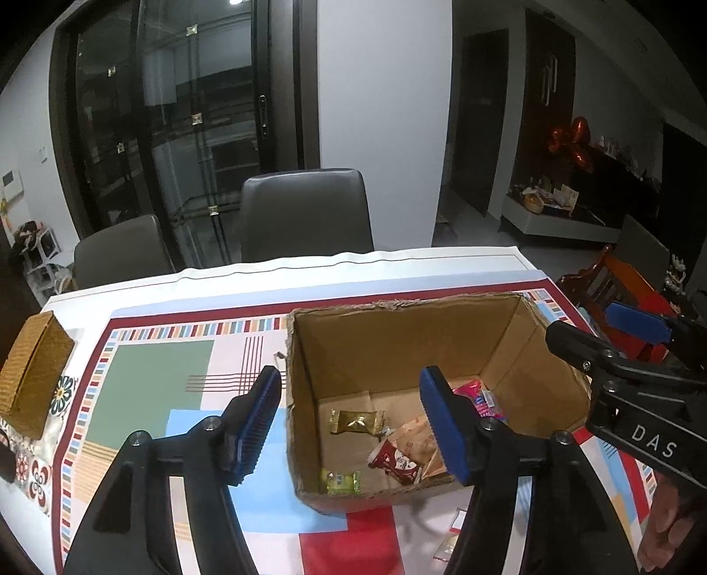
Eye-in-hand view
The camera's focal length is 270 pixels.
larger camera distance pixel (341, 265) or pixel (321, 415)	pixel (341, 265)
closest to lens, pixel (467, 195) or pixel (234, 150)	pixel (234, 150)
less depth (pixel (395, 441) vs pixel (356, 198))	pixel (395, 441)
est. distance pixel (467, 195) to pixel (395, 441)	3208 mm
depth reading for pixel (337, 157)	1081 mm
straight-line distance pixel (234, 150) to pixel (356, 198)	788 mm
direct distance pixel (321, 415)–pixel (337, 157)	1096 mm
